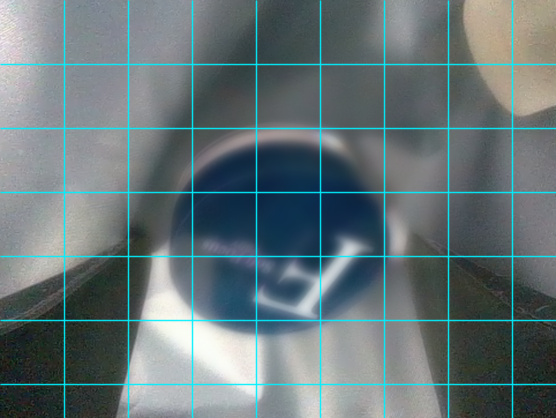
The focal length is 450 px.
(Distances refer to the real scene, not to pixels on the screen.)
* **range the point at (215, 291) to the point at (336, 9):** 3.4 inches
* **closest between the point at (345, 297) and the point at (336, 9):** the point at (336, 9)
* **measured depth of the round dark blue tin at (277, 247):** 5.1 inches
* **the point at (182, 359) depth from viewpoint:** 7.2 inches
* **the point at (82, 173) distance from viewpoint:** 5.3 inches
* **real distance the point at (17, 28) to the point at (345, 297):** 4.8 inches
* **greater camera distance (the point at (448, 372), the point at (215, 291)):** the point at (215, 291)
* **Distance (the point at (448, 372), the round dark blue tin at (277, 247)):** 2.1 inches
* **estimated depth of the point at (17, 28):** 4.7 inches
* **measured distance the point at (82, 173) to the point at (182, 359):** 3.5 inches
